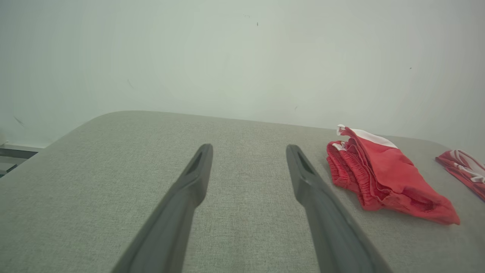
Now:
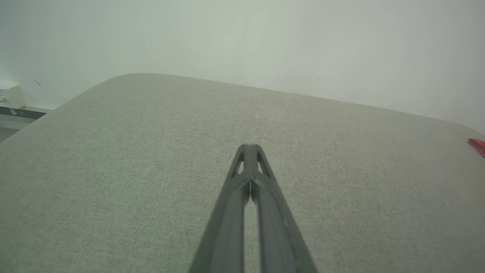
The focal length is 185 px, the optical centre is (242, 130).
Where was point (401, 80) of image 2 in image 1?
[371, 103]
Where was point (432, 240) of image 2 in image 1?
[403, 263]
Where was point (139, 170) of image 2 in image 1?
[121, 217]
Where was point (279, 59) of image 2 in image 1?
[258, 91]
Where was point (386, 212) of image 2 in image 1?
hidden
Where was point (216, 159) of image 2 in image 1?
hidden
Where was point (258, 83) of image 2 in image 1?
[241, 114]
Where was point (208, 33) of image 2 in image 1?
[190, 71]
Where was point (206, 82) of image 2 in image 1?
[189, 118]
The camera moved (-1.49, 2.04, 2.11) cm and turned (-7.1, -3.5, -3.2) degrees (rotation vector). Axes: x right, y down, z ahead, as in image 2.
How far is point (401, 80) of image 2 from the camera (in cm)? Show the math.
In image 1: (371, 103)
Lens distortion: too large to triangulate
Depth: about 61.1 cm
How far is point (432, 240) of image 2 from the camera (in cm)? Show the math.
In image 1: (403, 263)
Lens distortion: too large to triangulate
Depth: about 18.4 cm
